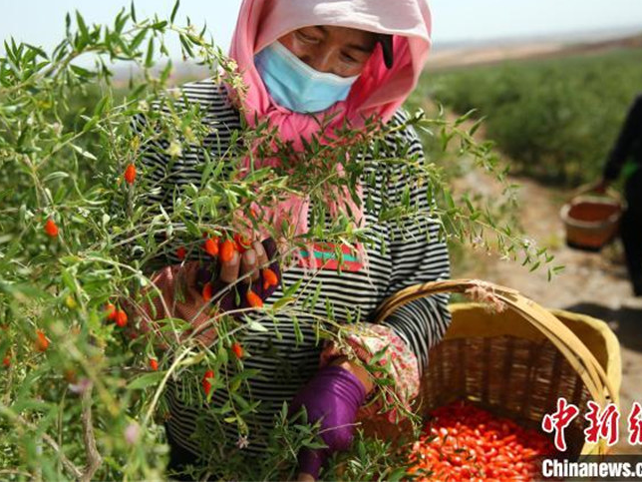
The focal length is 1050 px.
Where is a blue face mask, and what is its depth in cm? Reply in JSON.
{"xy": [299, 81], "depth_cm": 134.6}
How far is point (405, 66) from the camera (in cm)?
140.3
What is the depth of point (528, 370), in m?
1.59
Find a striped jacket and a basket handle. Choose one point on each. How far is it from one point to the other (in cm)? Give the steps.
Striped jacket: at (335, 288), depth ≈ 136.8 cm
Basket handle: at (522, 309), depth ≈ 127.5 cm
Gap across the image ≈ 22.3 cm
Depth gap = 136.8 - 127.5 = 9.3 cm
Straight-line distance = √(gap across the image² + depth gap²) = √(22.3² + 9.3²) = 24.2 cm
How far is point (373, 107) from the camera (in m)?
1.39
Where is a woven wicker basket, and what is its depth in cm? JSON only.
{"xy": [514, 359], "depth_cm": 160.2}
